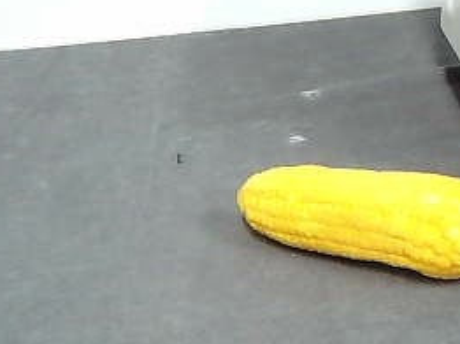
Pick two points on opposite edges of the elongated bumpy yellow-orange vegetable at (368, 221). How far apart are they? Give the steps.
Real span ≈ 4.1 cm
Endpoints: (361, 258), (379, 171)
Apparent span = √((379 - 361)² + (258 - 171)²) = 89 px
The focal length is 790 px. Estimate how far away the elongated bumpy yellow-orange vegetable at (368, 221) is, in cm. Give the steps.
Depth = focal length · real span / apparent span = 790 · 4.1 / 89 = 36.4 cm
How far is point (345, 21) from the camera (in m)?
0.705
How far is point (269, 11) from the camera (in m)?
0.718
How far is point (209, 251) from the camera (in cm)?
40.3
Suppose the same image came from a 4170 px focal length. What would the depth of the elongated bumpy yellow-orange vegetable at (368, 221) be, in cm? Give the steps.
Depth = focal length · real span / apparent span = 4170 · 4.1 / 89 = 192.1 cm
